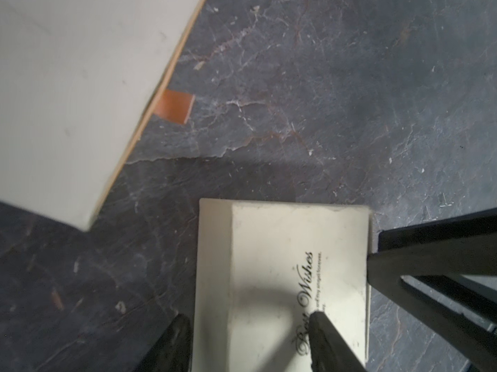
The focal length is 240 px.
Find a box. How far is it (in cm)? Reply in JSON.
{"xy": [281, 257], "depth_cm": 9.2}
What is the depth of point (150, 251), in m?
0.10
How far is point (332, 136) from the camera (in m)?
0.16
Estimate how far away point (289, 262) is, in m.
0.09
